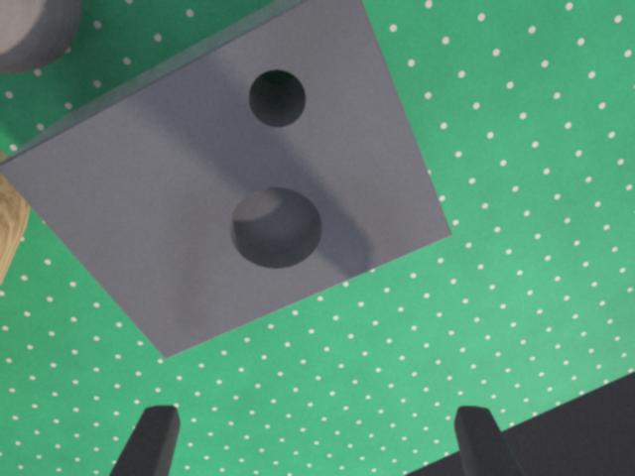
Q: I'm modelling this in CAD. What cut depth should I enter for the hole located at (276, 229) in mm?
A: approximately 8 mm
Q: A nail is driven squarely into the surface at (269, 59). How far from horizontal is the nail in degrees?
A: approximately 90 degrees
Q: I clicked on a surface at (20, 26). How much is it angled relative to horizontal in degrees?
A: approximately 39 degrees
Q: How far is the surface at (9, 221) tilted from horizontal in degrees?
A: approximately 90 degrees
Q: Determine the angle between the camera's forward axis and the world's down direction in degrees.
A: approximately 30 degrees
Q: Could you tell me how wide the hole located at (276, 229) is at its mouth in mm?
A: approximately 22 mm
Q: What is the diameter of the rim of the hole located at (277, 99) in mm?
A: approximately 12 mm
